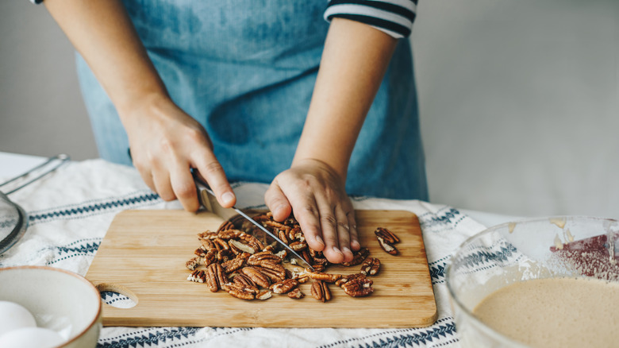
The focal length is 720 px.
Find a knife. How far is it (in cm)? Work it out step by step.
Location: (232, 212)
Edge pixels: (192, 171), (313, 268)
Size in the image = √((313 - 192)² + (268 - 171)²) = 155 px
Real size ≈ 16.0 cm
Depth = focal length × real size / size in the image = 720 × 16.0 / 155 = 74.3 cm
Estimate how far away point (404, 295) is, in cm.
62.5
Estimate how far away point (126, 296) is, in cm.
64.2
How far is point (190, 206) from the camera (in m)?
0.750
